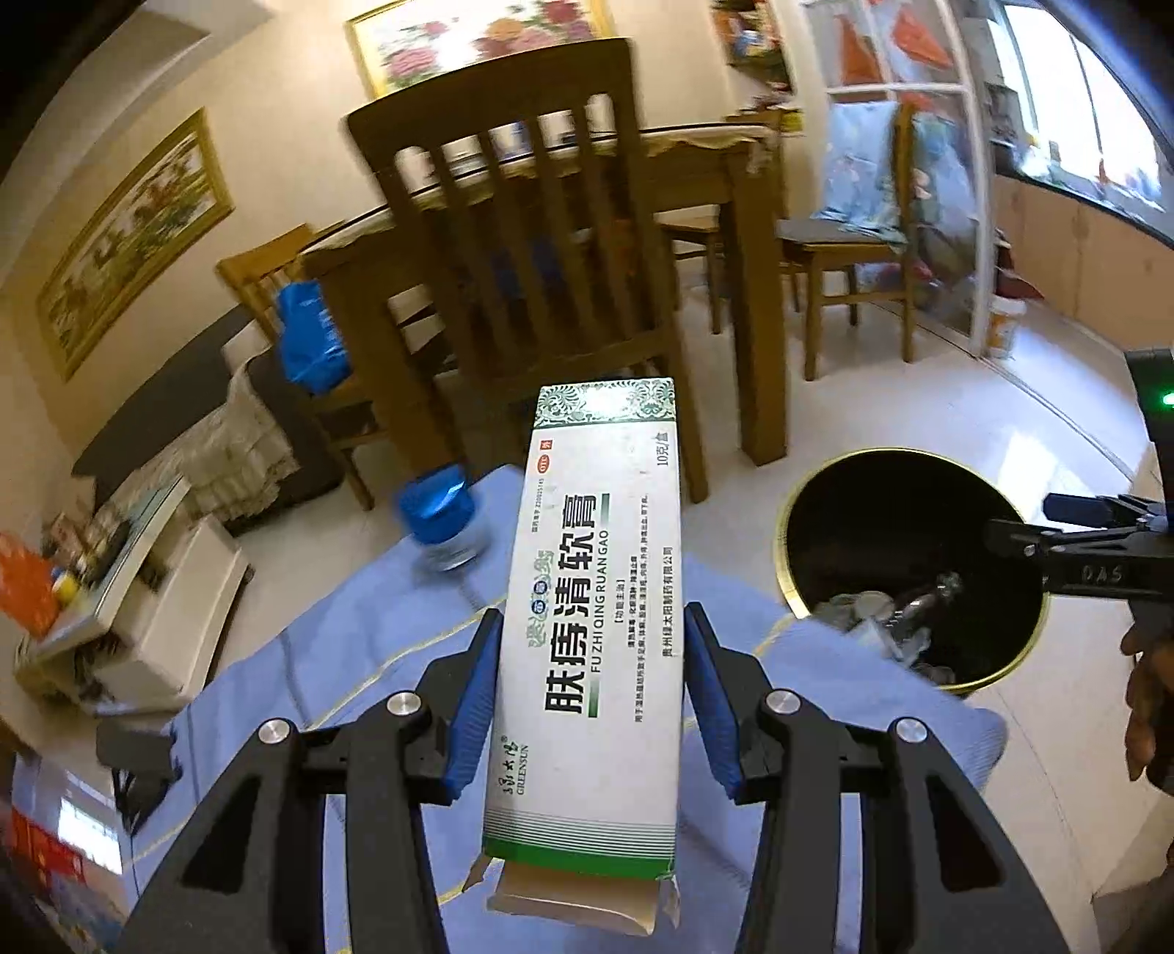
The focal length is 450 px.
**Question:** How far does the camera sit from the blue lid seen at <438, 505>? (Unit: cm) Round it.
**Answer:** 32 cm.

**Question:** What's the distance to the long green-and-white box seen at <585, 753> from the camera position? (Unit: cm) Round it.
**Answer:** 9 cm.

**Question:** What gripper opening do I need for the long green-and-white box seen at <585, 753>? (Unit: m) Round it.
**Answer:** 0.04 m.

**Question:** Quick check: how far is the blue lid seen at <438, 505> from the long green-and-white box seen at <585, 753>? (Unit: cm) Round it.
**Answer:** 26 cm.

